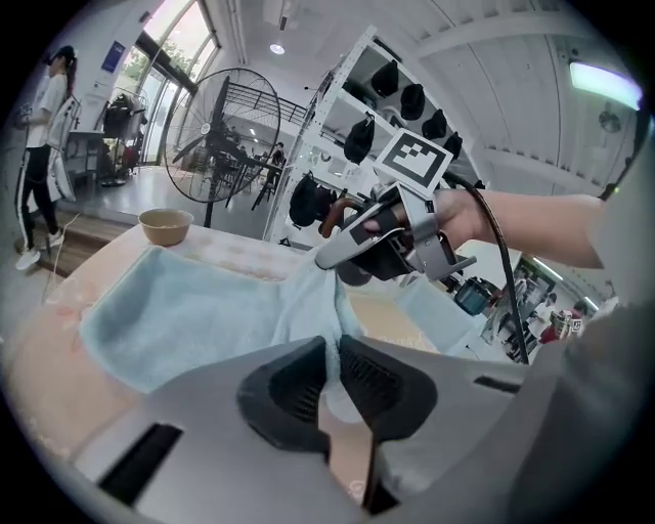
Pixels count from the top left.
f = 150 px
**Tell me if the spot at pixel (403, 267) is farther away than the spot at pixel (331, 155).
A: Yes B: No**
B

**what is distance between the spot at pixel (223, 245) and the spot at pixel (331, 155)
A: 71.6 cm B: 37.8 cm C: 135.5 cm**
A

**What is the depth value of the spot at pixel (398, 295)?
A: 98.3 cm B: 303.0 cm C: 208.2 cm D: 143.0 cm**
D

